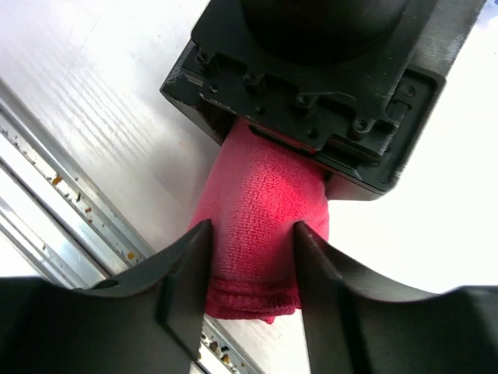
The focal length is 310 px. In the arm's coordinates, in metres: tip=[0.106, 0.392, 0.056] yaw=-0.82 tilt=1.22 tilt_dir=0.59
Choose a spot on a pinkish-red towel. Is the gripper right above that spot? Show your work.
Pinkish-red towel: pixel (263, 188)
Going straight down, the gripper lands at: (252, 228)
Error right in the image ≈ -0.005 m (measured parallel to the ground, though from here the point appears right of the landing spot)
Error up in the image ≈ 0.012 m
Image right, in the arm's axes = (cos(yaw), sin(yaw)) = (cos(-0.82), sin(-0.82)) = (0.682, -0.731)
Image up, in the arm's axes = (-sin(yaw), cos(yaw)) = (0.731, 0.682)
Move = error right * image right + error up * image up = -0.005 * (0.682, -0.731) + 0.012 * (0.731, 0.682) = (0.005, 0.012) m
Target = tip + move = (0.106, 0.392) + (0.005, 0.012) = (0.111, 0.404) m
Length of the move = sqrt(0.005^2 + 0.012^2) = 0.013 m
Lined up (within 0.02 m)? 0.013 < 0.02, so yes
